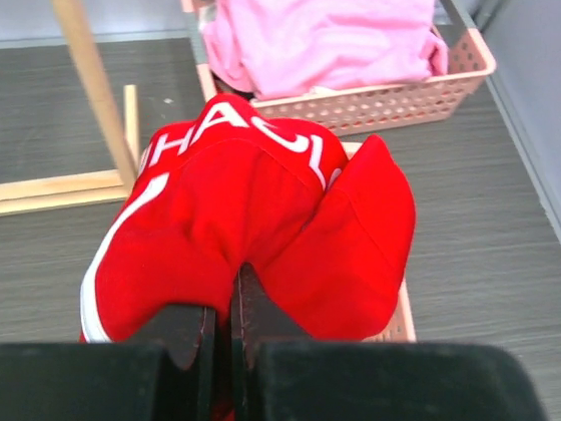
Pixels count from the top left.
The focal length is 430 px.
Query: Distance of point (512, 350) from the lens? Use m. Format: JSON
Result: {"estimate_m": 0.413}
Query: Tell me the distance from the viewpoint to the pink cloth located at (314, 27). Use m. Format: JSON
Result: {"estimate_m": 0.455}
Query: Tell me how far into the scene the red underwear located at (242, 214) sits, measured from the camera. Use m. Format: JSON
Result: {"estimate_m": 0.119}
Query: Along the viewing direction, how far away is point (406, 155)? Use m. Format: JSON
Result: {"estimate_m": 0.502}
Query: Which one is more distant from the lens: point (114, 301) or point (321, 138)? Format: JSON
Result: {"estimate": "point (321, 138)"}
